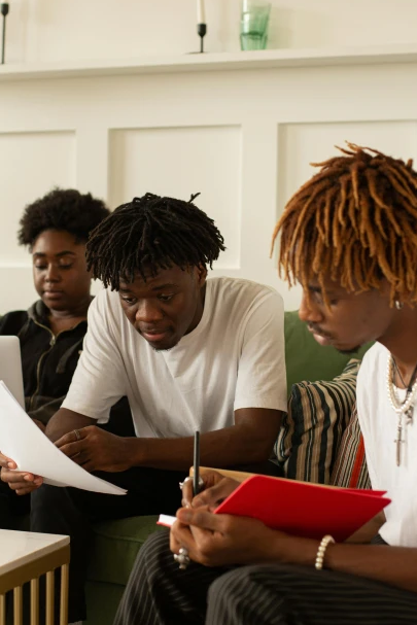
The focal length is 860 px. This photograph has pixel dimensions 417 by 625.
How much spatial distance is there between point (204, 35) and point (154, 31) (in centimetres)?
18

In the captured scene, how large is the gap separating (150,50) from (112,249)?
1.26 metres

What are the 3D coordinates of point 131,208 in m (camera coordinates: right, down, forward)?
(-0.16, -0.22, 1.83)

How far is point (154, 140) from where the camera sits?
2.78m

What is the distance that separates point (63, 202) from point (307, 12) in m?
0.95

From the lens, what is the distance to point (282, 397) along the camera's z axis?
1.80 meters

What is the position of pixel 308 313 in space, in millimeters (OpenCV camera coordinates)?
(138, 1, 1189)

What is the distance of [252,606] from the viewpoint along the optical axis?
1059mm

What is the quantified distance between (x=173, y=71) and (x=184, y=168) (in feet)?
1.01

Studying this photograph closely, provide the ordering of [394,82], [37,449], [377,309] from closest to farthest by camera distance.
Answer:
[377,309] → [37,449] → [394,82]

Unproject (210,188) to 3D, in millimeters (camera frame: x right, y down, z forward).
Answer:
(7, -392, 2727)

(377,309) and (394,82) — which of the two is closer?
(377,309)

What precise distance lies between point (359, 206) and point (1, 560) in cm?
75

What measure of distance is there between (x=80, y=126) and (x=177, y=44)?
42cm

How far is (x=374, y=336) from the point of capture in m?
1.20

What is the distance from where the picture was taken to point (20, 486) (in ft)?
5.45

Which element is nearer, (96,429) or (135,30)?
(96,429)

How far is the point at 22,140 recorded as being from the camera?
115 inches

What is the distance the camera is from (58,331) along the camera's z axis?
95.7 inches

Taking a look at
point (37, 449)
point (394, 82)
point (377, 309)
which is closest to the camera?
point (377, 309)

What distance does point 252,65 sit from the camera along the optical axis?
2633 millimetres

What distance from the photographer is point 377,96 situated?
2568mm

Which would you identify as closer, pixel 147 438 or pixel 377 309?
pixel 377 309
